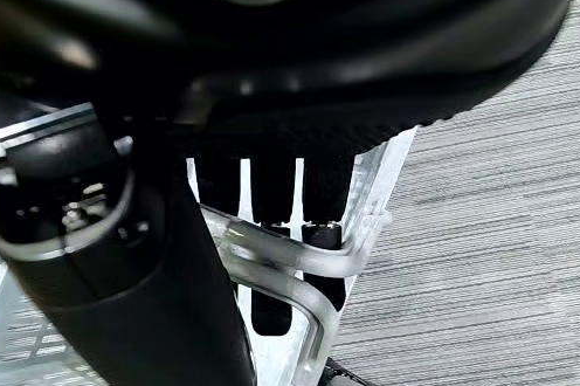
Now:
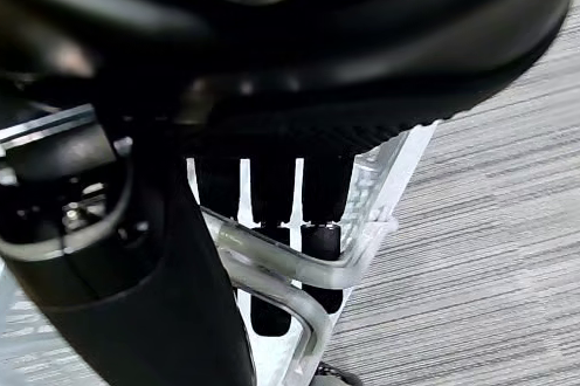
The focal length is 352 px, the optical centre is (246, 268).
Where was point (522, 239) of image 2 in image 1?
[556, 262]
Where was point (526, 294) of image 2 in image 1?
[558, 318]
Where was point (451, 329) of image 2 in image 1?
[478, 347]
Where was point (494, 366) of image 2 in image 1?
out of view
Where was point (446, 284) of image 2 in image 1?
[475, 301]
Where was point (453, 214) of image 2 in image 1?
[487, 231]
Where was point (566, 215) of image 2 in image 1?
out of view
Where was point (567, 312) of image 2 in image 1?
out of view
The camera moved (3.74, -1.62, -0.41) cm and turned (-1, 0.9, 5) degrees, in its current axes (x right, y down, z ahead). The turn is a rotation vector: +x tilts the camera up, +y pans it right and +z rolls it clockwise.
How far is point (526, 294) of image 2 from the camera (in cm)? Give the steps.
Same point in image 1: (558, 318)
Lens distortion: small
Without the rotation = (558, 318) rotated by (1, -0.9, -5) degrees = (551, 284)
Disparity in x = 551 − 526 = 25 px
Pixels from centre = 551 − 246 = 305 px
Depth = (focal length × move right − pixels from centre × move ahead) / disparity = (352 × 3.74 − 305 × (-0.41)) / 25 = (1316.48 − (-125.05)) / 25 = 1441.53 / 25 = 57.7 cm
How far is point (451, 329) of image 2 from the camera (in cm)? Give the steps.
Same point in image 1: (478, 347)
Lens distortion: small
Without the rotation = (478, 347) rotated by (1, -0.9, -5) degrees = (475, 320)
Disparity in x = 475 − 451 = 24 px
Pixels from centre = 475 − 246 = 229 px
Depth = (focal length × move right − pixels from centre × move ahead) / disparity = (352 × 3.74 − 229 × (-0.41)) / 24 = (1316.48 − (-93.89)) / 24 = 1410.37 / 24 = 58.8 cm
